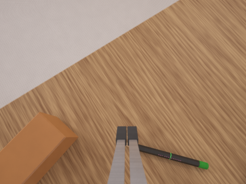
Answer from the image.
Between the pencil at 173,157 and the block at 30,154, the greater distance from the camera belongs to the pencil.
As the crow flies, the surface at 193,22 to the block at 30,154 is thirty-two centimetres.
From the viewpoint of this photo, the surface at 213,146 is twenty-four centimetres away.
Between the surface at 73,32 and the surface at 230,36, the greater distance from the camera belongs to the surface at 73,32.
